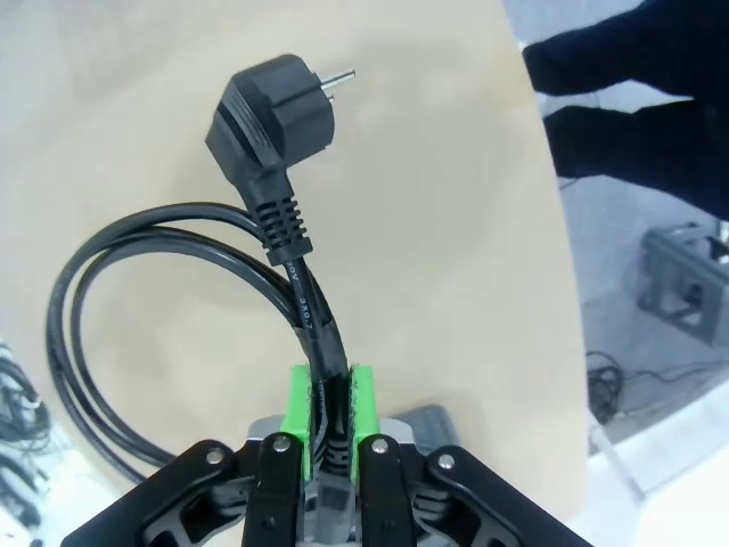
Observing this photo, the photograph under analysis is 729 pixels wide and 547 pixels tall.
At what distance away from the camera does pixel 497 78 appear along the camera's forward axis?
280 mm

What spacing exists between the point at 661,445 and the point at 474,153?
1910 millimetres

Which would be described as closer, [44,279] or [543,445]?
[44,279]

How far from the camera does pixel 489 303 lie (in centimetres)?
35.1

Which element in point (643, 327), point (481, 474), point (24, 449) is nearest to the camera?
point (481, 474)

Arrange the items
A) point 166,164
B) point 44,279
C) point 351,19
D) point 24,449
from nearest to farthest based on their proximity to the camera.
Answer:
point 351,19
point 166,164
point 44,279
point 24,449

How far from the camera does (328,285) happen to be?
0.339 metres

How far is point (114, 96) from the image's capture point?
269 millimetres

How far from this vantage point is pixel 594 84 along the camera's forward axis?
0.725 meters

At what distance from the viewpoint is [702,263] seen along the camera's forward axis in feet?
3.306

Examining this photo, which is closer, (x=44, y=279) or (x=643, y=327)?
(x=44, y=279)

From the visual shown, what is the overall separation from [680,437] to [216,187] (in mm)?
2089

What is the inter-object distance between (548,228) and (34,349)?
21.20 inches

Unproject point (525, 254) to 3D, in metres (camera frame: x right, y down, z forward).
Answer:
(0.137, -0.025, 0.336)

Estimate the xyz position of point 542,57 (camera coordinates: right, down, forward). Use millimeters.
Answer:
(428, -544, 829)

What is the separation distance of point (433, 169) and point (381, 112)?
5.9 cm

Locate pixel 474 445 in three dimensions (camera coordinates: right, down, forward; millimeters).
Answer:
(118, 174, 414)

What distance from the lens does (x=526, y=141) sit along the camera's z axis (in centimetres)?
30.0

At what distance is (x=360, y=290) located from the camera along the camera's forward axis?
0.342 metres

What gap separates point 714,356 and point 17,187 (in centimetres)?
237.7

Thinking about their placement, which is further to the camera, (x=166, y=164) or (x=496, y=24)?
(x=166, y=164)

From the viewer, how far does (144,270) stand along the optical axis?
326mm

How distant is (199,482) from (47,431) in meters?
0.766
